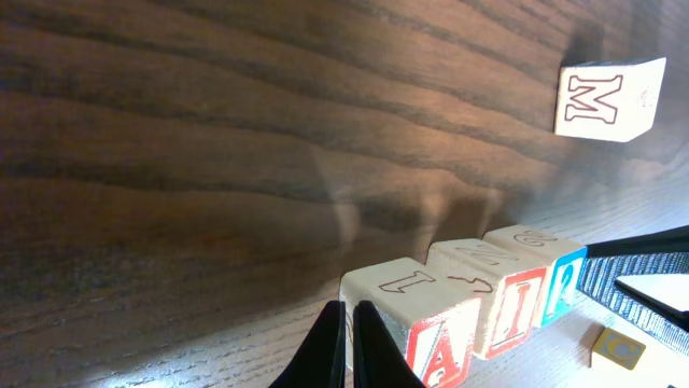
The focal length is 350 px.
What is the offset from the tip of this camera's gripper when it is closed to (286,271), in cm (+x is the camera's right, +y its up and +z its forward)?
(-1.6, 1.3, 0.1)

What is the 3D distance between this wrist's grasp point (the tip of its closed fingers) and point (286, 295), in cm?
1.7

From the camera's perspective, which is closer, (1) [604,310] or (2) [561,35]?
(2) [561,35]

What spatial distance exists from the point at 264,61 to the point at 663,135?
0.33 metres

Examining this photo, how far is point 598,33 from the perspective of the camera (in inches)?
6.64

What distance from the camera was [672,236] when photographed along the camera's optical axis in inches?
5.36

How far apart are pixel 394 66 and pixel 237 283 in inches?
2.90

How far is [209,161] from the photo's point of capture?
0.08 m

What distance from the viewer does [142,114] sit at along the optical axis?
68 mm

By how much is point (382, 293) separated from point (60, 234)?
0.07 metres

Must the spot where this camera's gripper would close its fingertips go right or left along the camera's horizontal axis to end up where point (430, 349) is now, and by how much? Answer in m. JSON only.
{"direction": "right", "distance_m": 0.022}

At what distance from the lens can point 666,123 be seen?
26.6 cm

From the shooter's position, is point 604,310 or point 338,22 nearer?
point 338,22

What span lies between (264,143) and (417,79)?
53 millimetres

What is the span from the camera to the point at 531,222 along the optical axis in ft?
0.57

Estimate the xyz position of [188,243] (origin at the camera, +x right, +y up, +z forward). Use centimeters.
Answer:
(-3.6, -1.1, 7.9)

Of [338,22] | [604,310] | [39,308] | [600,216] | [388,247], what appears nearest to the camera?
[39,308]

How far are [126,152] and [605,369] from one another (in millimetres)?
382

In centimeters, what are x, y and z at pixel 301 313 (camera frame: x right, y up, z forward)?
(-1.3, -3.5, 10.3)

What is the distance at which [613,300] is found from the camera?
14.2 centimetres

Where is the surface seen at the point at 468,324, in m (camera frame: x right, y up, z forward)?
(0.034, -0.037, 0.099)

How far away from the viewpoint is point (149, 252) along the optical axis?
0.244 feet

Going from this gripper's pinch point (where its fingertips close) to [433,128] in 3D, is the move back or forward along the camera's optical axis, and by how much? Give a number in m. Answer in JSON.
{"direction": "forward", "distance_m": 0.021}

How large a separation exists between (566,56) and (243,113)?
0.15 metres

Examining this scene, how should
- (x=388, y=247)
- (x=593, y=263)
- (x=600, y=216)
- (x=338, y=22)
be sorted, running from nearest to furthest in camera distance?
(x=338, y=22) < (x=388, y=247) < (x=593, y=263) < (x=600, y=216)

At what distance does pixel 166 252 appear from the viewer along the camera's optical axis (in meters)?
0.08

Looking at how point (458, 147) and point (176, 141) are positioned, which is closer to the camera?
point (176, 141)
